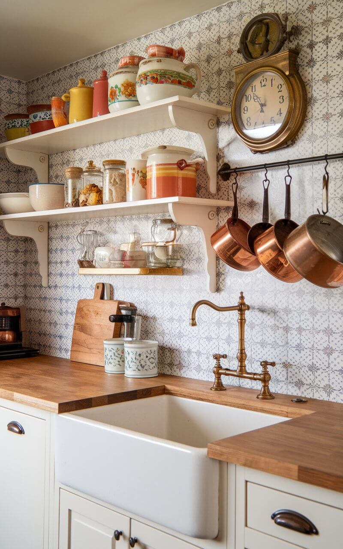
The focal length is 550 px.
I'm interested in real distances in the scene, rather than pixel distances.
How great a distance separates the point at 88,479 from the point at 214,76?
150cm

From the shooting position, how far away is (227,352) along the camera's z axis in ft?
6.70

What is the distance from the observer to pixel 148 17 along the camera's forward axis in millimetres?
2199

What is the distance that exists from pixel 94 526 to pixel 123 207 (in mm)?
1108

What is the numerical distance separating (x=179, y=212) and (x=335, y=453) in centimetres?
97

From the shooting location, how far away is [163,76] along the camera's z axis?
190 cm

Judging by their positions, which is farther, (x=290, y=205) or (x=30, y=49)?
(x=30, y=49)

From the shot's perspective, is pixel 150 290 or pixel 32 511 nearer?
pixel 32 511

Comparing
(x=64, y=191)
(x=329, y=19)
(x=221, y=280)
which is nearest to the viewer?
(x=329, y=19)

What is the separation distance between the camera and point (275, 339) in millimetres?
1889

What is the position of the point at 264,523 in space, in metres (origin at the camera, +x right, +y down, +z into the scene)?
(0.21, 0.56, 1.22)

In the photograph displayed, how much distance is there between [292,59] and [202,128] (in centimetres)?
39

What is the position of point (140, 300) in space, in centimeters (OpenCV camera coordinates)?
(-13, 12, 240)

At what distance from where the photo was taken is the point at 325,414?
1.59m

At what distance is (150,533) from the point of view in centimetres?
141

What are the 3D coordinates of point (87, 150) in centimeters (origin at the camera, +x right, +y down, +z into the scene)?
(-41, -60, 266)

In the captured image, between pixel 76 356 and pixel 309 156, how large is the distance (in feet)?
4.72

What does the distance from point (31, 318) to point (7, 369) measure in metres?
0.69

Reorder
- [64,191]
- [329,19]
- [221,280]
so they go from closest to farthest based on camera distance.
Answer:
[329,19], [221,280], [64,191]

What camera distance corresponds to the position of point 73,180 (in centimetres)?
242

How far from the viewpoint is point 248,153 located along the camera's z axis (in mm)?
1976

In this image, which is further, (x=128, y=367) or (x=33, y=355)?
(x=33, y=355)

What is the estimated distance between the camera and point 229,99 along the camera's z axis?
2033mm
